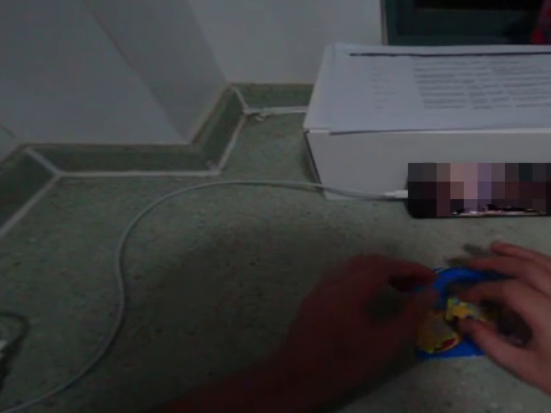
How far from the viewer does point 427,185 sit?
361mm

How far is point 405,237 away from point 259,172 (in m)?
0.217

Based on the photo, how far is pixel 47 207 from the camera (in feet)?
1.751

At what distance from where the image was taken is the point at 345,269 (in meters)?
0.284

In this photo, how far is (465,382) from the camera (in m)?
0.258

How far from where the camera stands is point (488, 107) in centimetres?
32.2

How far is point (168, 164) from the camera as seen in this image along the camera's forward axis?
50.4 centimetres

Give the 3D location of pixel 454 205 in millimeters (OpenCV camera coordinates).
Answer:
(182, -2, 368)

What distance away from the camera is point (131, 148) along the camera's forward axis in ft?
1.691

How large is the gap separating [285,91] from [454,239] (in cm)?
38.1

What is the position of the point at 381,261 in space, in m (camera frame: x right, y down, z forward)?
(0.077, 0.054, 0.280)

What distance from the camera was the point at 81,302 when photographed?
16.59 inches

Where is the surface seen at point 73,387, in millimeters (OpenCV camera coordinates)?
(-134, 174, 352)

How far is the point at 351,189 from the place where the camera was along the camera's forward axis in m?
0.397
